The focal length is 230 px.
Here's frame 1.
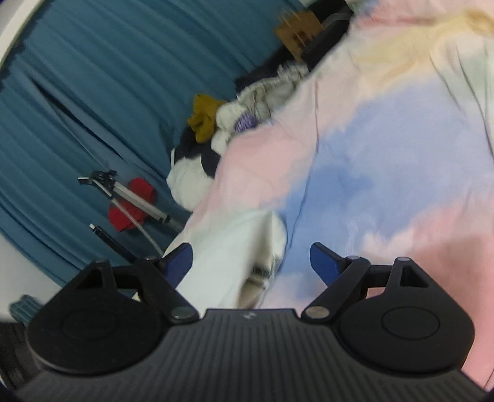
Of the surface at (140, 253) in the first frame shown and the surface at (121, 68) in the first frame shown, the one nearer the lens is the surface at (121, 68) in the first frame shown.
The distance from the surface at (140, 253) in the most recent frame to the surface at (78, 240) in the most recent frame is 57.8 centimetres.
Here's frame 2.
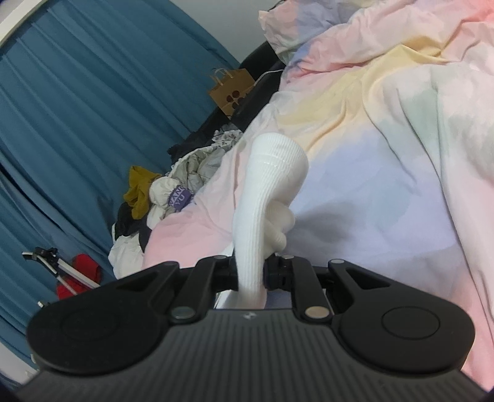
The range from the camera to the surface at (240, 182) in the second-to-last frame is 49.9 centimetres.
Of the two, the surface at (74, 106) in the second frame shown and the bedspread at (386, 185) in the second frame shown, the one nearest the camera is the bedspread at (386, 185) in the second frame shown.
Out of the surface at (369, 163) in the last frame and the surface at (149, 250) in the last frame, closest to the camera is the surface at (369, 163) in the last frame.
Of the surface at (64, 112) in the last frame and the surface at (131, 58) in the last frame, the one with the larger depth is the surface at (131, 58) in the last frame.
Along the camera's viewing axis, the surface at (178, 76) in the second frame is 144.3 centimetres out.
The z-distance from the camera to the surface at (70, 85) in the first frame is 110.5 centimetres.
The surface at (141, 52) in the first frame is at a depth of 120.3 centimetres.
